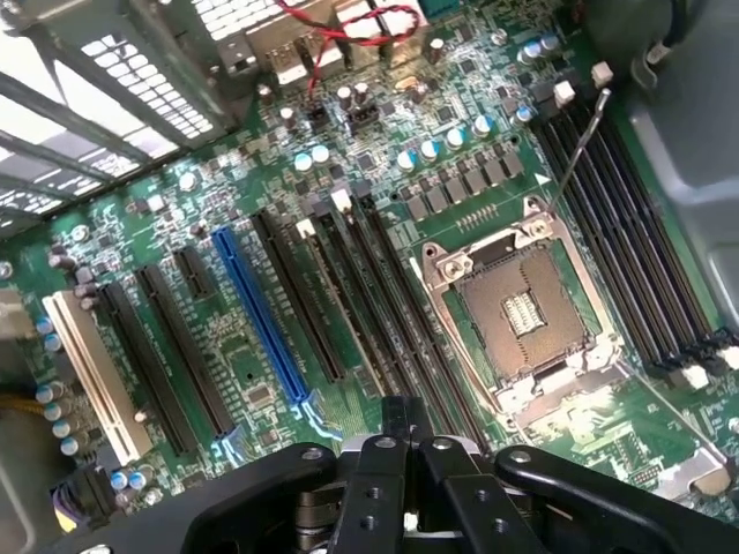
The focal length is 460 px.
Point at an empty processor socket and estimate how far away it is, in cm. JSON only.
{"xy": [521, 313], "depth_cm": 22.5}
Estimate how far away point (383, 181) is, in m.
0.225
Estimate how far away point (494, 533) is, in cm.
7.3
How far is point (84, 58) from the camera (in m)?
0.132
